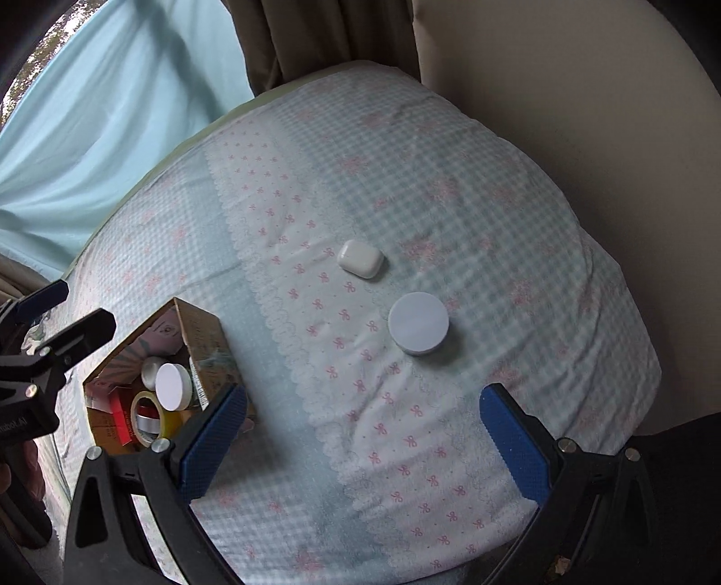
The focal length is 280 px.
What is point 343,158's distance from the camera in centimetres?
42.5

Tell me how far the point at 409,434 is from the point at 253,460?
216 mm

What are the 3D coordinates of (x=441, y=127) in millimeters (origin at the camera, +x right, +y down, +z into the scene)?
(151, -340, 420)

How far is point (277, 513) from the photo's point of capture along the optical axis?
11.39 inches

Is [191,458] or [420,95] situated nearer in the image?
[191,458]

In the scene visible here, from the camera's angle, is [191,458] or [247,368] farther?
[247,368]

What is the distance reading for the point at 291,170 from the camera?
1.429 feet

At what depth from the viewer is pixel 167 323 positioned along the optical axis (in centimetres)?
32.1

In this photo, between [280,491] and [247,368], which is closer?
[280,491]

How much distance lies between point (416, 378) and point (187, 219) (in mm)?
504

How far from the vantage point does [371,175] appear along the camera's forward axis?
40.5 centimetres

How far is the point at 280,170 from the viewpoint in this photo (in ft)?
1.444

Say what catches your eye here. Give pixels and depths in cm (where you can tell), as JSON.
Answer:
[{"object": "white lid", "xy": [419, 323], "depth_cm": 30.2}, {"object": "red box", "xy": [120, 416]}, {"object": "beige wall", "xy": [563, 90]}, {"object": "cardboard box", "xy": [205, 326], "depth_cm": 33.5}, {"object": "white earbud case", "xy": [361, 259], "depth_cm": 35.7}]

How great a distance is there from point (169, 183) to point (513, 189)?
0.725 meters

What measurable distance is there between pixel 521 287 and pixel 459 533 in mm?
335

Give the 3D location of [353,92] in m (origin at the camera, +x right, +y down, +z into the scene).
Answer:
(-0.017, -0.482, 0.475)

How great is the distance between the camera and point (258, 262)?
1.301 feet

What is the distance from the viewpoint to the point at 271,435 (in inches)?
12.90
